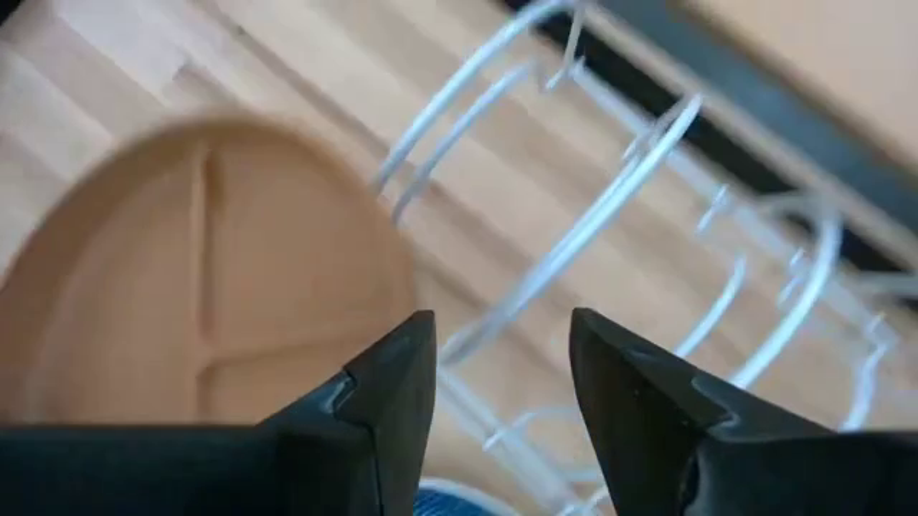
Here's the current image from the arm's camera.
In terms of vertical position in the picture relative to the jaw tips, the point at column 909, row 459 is further down.
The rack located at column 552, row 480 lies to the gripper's right.
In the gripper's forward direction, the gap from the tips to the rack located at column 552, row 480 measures 16.3 cm.
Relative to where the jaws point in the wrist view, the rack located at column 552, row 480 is 21.4 cm down.
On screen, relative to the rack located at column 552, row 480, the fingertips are higher.
